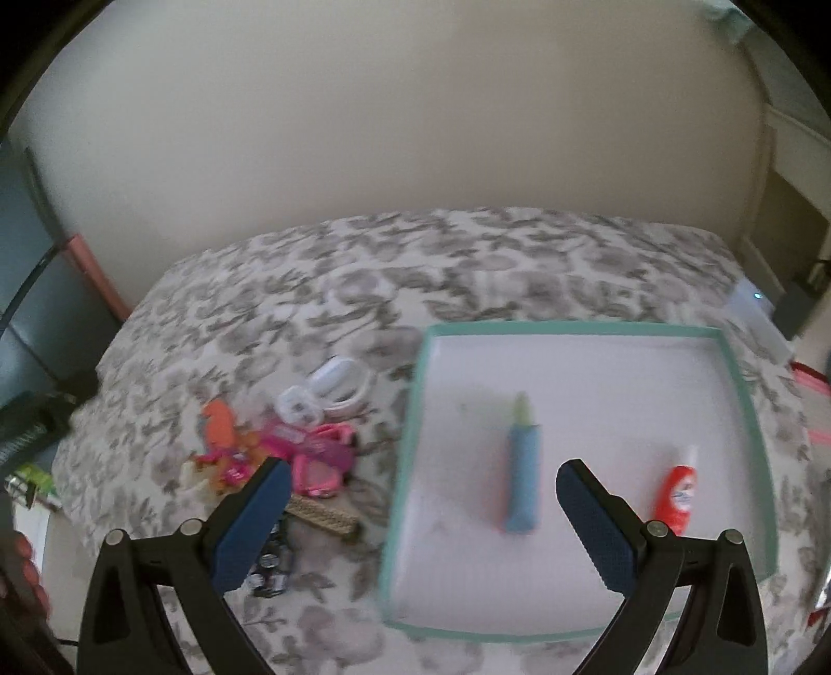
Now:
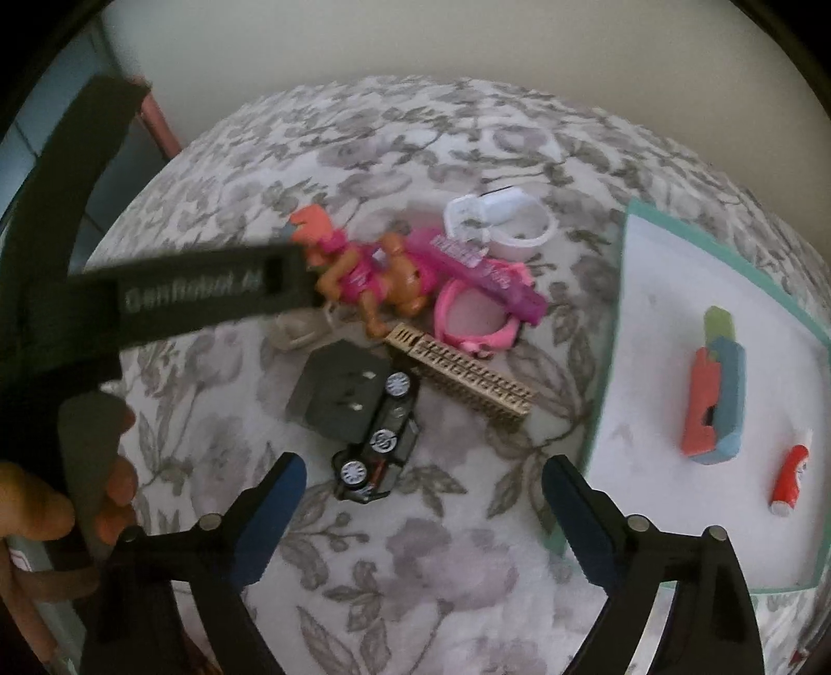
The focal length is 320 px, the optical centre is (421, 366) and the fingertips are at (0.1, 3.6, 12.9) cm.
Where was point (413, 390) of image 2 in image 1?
[282, 528]
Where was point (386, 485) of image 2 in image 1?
[278, 586]
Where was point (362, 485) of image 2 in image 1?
[263, 587]
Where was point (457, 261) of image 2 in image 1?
[289, 441]
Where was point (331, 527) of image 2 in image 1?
[264, 617]
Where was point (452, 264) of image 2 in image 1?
[287, 443]
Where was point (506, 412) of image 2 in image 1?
[339, 533]
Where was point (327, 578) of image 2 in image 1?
[270, 650]
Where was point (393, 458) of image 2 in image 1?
[279, 570]
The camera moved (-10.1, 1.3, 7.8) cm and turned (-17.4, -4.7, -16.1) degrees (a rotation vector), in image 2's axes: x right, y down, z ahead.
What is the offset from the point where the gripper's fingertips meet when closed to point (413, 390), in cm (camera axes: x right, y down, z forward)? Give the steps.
In image 1: (282, 528)
Lens distortion: too large to triangulate
Depth by eye ≈ 14.5 cm
Right of the camera = (x − centre x) × depth ÷ focal length = (413 − 421) × 14.5 ÷ 320 = -0.4 cm
Down from the camera = (y − centre y) × depth ÷ focal length = (390 − 366) × 14.5 ÷ 320 = 1.1 cm
From the fingertips = (right, down, depth) − fingertips = (-0.4, 1.1, 14.5) − (0.1, 3.6, 12.9) = (-0.5, -2.5, 1.6) cm
Is that point where the fingertips would close? no
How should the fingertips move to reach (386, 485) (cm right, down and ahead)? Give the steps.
In image 1: (278, 586)
Lens distortion: too large to triangulate
Depth by eye ≈ 13.4 cm
Right of the camera ≈ -1.5 cm
Down from the camera ≈ 5.3 cm
From the fingertips = (right, down, depth) − fingertips = (-1.5, 5.3, 13.4) − (0.1, 3.6, 12.9) = (-1.6, 1.7, 0.5) cm
Is that point where the fingertips would close? maybe
